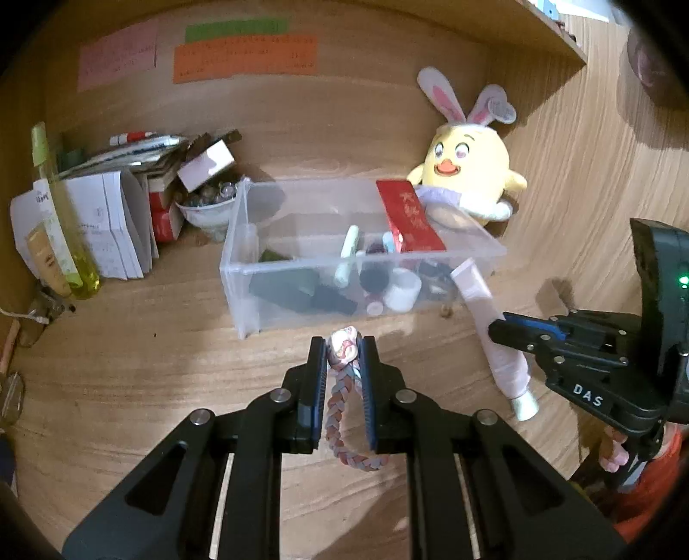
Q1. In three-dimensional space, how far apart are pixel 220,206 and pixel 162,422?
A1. 24.4 centimetres

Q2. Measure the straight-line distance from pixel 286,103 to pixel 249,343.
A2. 32.8 centimetres

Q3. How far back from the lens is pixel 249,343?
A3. 20.9 centimetres

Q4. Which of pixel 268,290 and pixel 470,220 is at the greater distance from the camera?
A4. pixel 470,220

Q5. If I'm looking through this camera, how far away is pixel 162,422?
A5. 14.0 centimetres

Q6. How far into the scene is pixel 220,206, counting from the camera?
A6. 28.7 centimetres

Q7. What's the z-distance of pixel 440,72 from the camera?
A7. 31.1 centimetres

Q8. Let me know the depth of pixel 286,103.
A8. 31.7 centimetres

